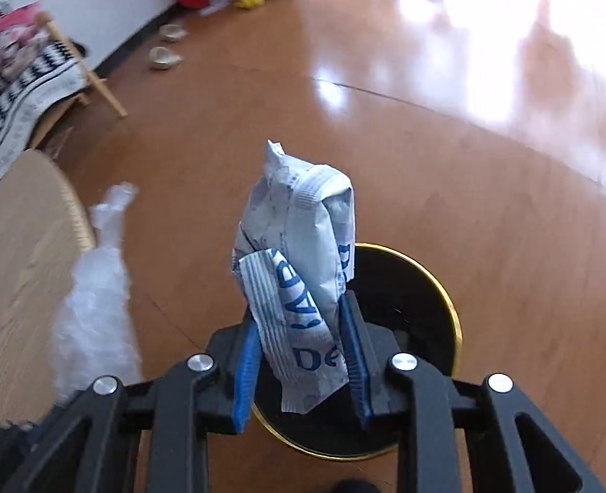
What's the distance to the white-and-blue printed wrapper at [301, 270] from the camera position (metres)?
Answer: ~0.113 metres
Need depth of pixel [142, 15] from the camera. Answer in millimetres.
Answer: ~1455 millimetres
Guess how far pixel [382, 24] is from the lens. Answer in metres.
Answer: ~0.972 metres
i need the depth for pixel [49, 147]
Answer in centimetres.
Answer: ~133.4 centimetres
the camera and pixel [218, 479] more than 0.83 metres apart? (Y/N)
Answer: N
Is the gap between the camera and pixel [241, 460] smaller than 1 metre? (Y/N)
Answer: Y
